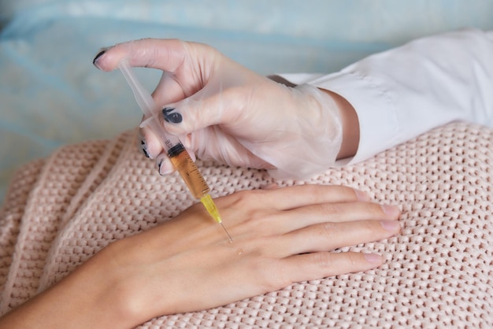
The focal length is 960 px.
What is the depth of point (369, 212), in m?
0.690
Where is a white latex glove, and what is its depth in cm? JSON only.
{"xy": [233, 109], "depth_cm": 65.6}
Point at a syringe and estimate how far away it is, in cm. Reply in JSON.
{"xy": [172, 146], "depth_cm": 65.2}
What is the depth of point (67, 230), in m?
0.695
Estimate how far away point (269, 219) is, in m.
0.673
